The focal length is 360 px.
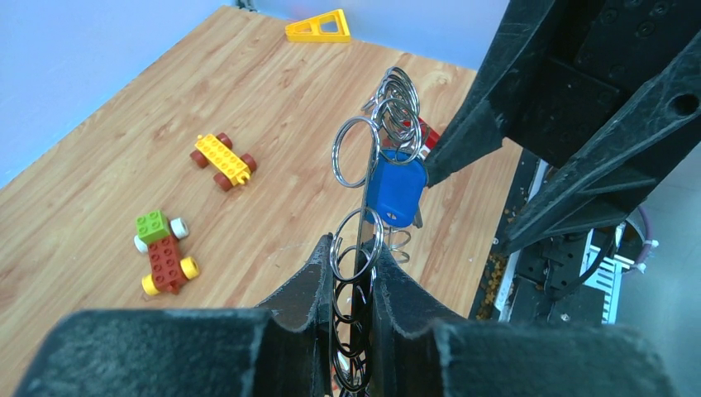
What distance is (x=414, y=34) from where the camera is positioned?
71.6cm

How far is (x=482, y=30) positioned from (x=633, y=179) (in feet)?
1.937

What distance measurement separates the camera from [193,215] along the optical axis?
0.509 meters

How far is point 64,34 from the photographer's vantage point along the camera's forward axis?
55.8cm

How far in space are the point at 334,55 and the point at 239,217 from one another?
0.379 meters

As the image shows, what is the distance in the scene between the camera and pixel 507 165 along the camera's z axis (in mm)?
535

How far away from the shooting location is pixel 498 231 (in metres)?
0.487

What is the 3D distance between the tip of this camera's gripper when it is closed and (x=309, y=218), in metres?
0.354

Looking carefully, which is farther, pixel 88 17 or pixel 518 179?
pixel 88 17

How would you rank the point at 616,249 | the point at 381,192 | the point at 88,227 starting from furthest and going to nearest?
the point at 88,227 > the point at 616,249 > the point at 381,192

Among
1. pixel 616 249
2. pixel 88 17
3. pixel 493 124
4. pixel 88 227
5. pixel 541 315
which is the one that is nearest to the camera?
pixel 493 124

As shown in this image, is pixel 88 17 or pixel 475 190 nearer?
pixel 475 190

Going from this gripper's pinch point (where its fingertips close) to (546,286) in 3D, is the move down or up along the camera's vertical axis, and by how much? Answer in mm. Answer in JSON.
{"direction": "down", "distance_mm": 84}

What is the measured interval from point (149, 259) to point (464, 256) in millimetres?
416

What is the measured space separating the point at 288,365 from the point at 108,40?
78.3 centimetres

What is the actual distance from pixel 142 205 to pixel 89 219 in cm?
7.5

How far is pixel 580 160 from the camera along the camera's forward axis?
0.133 meters

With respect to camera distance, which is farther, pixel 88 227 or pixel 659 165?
pixel 88 227

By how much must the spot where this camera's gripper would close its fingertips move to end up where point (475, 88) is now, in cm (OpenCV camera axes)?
(5.4, -6.8, 0.9)

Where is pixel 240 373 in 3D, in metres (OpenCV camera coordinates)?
(-0.010, 0.015, 0.031)

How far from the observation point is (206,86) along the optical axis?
0.655 meters

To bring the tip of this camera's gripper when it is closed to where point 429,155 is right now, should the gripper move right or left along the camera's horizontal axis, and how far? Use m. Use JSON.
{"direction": "right", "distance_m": 0.034}

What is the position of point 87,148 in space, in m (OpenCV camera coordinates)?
(-0.446, -0.088, 0.585)

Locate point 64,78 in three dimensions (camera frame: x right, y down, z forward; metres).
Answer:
(-0.479, -0.201, 0.580)

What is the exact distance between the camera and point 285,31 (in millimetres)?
720

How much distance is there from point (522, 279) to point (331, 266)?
1.323 ft

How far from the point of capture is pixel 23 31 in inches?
20.27
